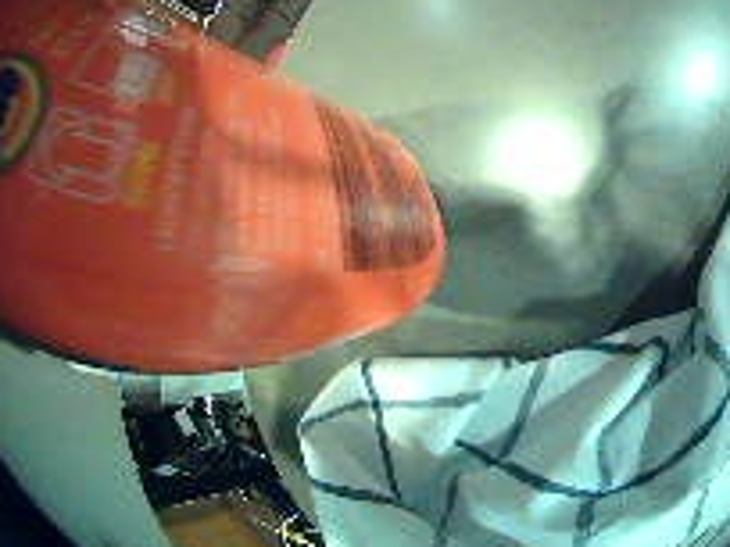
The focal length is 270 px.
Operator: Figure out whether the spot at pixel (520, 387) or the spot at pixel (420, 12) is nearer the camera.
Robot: The spot at pixel (520, 387)
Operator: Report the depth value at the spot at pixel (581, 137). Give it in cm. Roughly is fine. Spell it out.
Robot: Eight centimetres
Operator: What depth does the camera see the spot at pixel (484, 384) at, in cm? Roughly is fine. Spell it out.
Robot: Nine centimetres
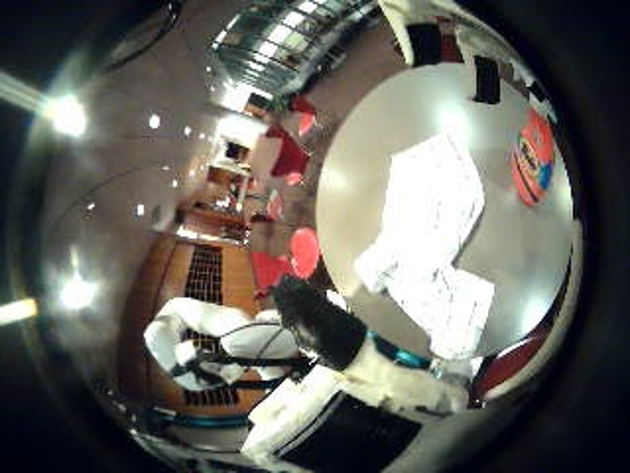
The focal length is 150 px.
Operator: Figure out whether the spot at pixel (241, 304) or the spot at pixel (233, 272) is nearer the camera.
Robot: The spot at pixel (241, 304)
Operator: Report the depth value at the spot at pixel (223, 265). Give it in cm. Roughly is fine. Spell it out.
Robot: Three hundred forty-six centimetres
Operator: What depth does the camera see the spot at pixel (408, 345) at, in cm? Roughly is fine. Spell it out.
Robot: Twenty-seven centimetres
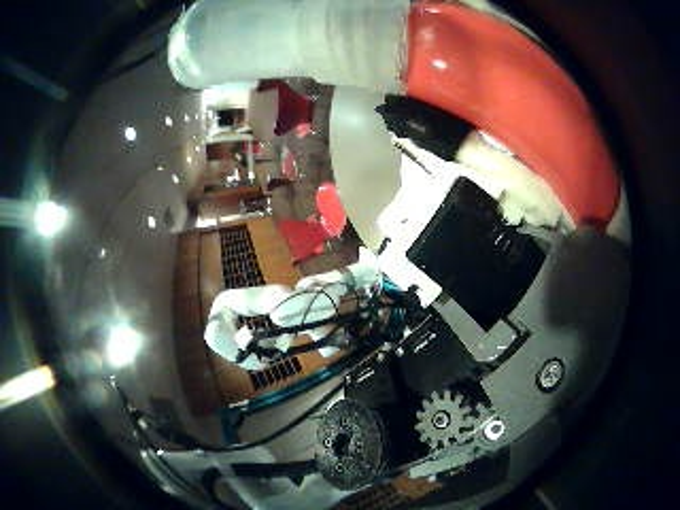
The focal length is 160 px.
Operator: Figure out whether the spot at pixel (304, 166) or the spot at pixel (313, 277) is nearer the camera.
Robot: The spot at pixel (313, 277)
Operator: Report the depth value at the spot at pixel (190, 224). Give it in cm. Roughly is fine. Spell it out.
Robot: Three hundred seventy-four centimetres
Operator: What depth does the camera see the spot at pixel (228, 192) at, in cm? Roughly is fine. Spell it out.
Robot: Four hundred forty-two centimetres
